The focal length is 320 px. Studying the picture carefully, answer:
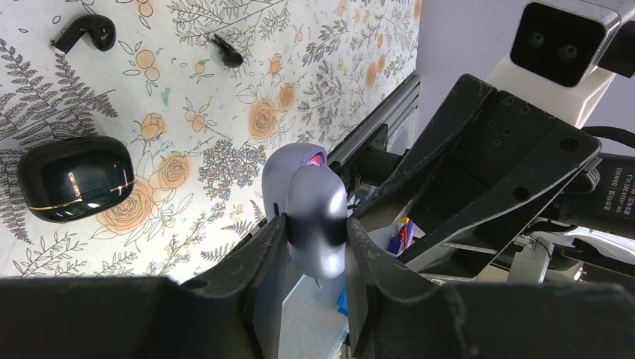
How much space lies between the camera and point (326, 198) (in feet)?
0.433

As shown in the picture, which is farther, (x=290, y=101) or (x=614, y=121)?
(x=614, y=121)

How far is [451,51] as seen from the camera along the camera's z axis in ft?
2.212

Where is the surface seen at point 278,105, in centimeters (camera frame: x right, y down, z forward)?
(-4.2, -8.1, 33.3)

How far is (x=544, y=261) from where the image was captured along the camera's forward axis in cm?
92.7

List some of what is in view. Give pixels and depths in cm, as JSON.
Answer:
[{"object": "worktop", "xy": [299, 45], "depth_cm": 33.7}, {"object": "open lavender case", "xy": [311, 179], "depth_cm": 13.5}]

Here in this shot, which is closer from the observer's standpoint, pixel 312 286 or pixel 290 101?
pixel 290 101

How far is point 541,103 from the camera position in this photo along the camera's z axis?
184 millimetres

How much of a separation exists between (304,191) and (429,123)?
0.333 ft

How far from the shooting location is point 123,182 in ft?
0.626

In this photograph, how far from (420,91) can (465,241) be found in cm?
66.2

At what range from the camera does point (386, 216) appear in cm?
19.3

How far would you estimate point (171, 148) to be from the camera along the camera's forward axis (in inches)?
9.41

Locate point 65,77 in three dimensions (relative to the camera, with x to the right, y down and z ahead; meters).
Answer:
(-0.137, -0.057, 0.172)

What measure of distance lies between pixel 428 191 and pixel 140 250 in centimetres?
21.3

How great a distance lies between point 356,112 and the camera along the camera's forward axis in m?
0.501

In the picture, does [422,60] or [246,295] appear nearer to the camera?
[246,295]

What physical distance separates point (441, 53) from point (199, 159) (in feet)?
2.013
